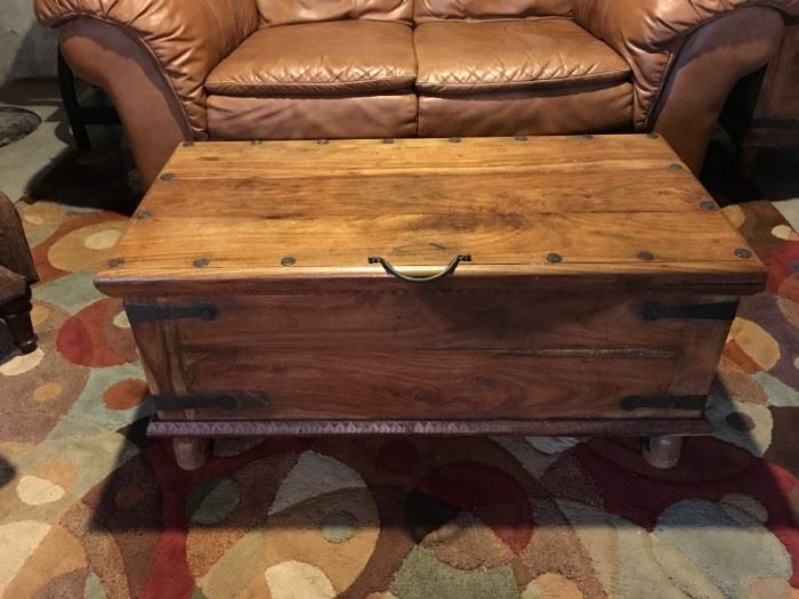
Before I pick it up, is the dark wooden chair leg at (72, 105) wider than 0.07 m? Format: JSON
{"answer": false}
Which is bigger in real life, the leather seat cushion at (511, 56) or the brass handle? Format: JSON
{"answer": "leather seat cushion"}
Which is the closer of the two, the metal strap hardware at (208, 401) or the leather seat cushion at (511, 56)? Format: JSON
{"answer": "metal strap hardware"}
